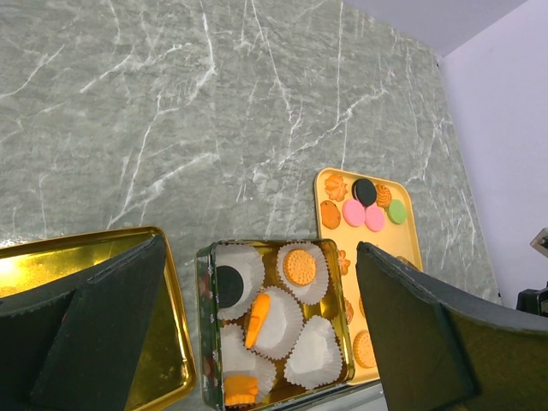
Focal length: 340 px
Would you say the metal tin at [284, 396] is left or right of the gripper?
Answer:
Right
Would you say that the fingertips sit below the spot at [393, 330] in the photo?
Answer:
No
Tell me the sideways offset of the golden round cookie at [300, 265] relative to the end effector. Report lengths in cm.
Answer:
Right: 4.0 centimeters
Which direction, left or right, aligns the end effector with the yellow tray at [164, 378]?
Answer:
Left
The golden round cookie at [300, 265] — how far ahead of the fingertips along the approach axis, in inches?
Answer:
5.5 inches
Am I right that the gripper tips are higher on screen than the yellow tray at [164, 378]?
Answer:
Yes
